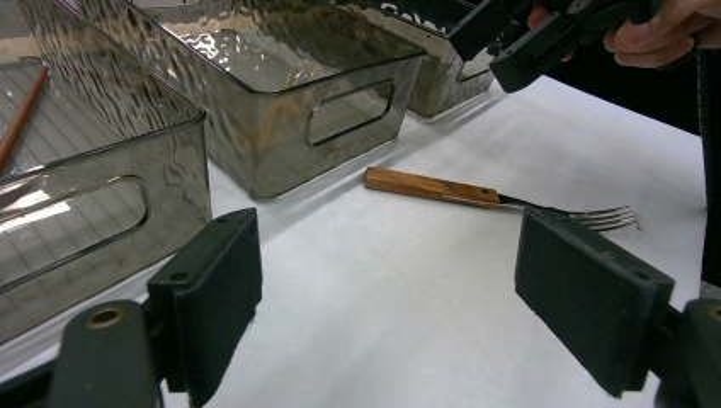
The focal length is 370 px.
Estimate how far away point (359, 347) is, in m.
0.178
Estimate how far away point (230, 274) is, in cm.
8.0
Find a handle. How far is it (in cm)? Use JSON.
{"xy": [383, 181], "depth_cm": 26.2}
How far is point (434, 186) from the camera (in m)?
0.267
